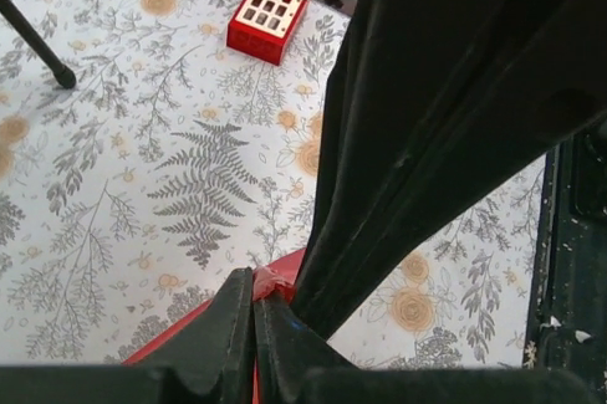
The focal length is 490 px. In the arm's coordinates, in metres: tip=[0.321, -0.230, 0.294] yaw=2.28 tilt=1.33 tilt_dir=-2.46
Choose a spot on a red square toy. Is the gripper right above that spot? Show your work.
Red square toy: at (263, 24)
Spot straight below the gripper: (215, 394)
Offset right in the picture ~ 0.033 m
Offset up in the picture ~ 0.371 m
Picture right, in the arm's axes = (cos(yaw), sin(yaw)) = (cos(2.28), sin(2.28)) = (-0.651, 0.759)
Picture up, in the arm's axes = (-sin(yaw), cos(yaw)) = (-0.759, -0.651)
Move = offset right * picture right + offset up * picture up = 0.033 * (-0.651, 0.759) + 0.371 * (-0.759, -0.651) = (-0.303, -0.216) m
Goal = tip + move = (0.321, -0.230) + (-0.303, -0.216) = (0.018, -0.446) m
Distance to move = sqrt((-0.303)**2 + (-0.216)**2) = 0.372 m
Lined up (within 0.02 m)? 0.372 >= 0.02, so no
